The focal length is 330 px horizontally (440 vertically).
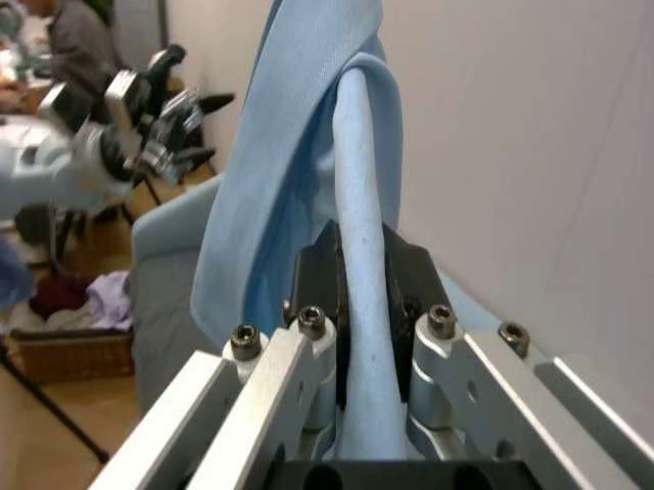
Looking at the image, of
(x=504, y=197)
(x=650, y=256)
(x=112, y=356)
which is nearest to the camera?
(x=650, y=256)

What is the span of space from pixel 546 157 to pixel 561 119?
0.183 ft

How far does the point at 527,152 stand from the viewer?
670 mm

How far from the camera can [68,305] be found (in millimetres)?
1514

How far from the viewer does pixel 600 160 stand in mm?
568

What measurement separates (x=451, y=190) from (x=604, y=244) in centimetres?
32.5

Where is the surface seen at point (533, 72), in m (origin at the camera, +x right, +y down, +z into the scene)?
(0.418, -0.261, 0.653)

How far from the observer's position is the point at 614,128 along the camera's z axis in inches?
21.67

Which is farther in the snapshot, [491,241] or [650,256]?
[491,241]

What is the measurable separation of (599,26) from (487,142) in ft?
0.766

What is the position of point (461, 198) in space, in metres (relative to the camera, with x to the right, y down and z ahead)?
(0.334, -0.090, 0.805)

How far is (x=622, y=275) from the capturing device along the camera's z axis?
54.9cm

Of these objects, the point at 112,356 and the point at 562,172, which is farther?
the point at 112,356

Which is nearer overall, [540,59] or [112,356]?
[540,59]

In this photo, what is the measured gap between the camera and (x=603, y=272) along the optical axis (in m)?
0.571

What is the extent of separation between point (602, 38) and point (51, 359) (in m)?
2.005

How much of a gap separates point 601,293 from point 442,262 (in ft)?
1.093

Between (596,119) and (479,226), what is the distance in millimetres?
259

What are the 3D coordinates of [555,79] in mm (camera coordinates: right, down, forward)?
(439, -240, 622)

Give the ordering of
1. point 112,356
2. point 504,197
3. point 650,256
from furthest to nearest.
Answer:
point 112,356 → point 504,197 → point 650,256

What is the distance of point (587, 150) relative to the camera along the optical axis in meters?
0.585

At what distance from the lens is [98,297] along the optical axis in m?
1.511

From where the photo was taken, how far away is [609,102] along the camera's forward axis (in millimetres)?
554
